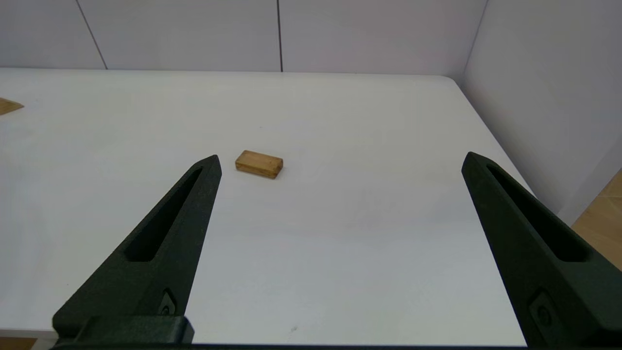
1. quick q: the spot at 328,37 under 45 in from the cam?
Yep
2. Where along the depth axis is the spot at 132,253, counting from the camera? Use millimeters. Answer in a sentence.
From the lens, the spot at 132,253 is about 78 mm away.
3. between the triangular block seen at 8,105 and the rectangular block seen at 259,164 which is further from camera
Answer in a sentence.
For the triangular block seen at 8,105 versus the rectangular block seen at 259,164, the deeper object is the triangular block.
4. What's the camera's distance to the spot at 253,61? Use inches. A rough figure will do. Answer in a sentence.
The spot at 253,61 lies at roughly 25 in from the camera.
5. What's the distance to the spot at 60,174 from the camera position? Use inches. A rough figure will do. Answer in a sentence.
The distance from the camera to the spot at 60,174 is 16 in.
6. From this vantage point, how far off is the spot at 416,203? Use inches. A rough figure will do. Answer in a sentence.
The distance between the lens and the spot at 416,203 is 14 in.
